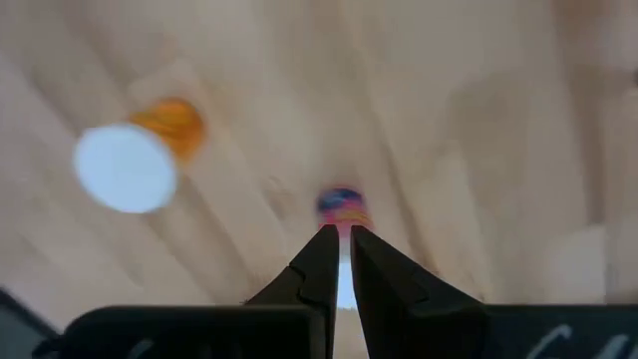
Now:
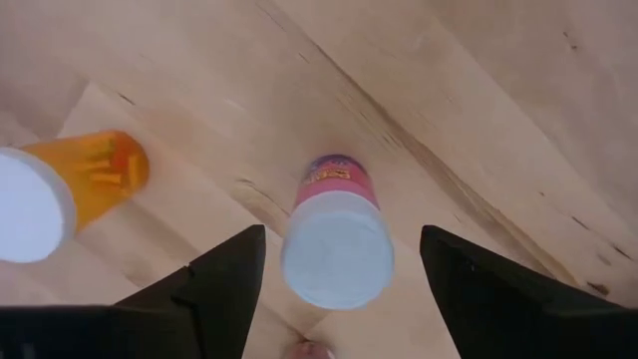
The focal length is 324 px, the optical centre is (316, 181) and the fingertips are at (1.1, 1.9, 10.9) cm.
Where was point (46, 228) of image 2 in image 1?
[154, 186]
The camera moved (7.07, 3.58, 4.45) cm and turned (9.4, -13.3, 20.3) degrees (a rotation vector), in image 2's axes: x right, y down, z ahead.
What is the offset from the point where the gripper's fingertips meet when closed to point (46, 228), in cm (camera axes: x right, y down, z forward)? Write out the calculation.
Same point in image 1: (154, 186)
Lens distortion: small
Corrected for the turn = (154, 186) rotated by (-9.4, 13.3, -20.3) degrees = (255, 277)
Parallax in x = 255 - 46 = 209 px
Pixels from centre = 255 - 316 = -61 px
Depth = (focal length * move right - pixels from centre * move ahead) / parallax = (324 * 7.07 - (-61) * 4.45) / 209 = (2290.68 - (-271.45)) / 209 = 2562.13 / 209 = 12.3 cm
Right of the camera = (x - centre x) * depth / focal length = (46 - 316) * 12.3 / 324 = -10.2 cm
Down from the camera = (y - centre y) * depth / focal length = (228 - 181) * 12.3 / 324 = 1.8 cm
From the fingertips = (right, down, depth) - fingertips = (-10.2, 1.8, 12.3) - (1.1, 1.9, 10.9) = (-11.3, -0.1, 1.4) cm
If I closed now, would that point be between the fingertips? no
